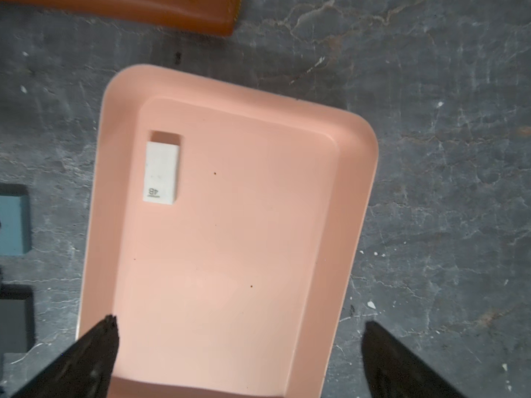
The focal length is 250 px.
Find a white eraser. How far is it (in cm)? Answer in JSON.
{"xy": [163, 154], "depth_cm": 19.5}
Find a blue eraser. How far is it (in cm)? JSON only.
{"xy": [10, 241], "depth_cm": 19.4}
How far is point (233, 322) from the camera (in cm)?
22.4
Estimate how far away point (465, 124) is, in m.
0.23
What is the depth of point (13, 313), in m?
0.20
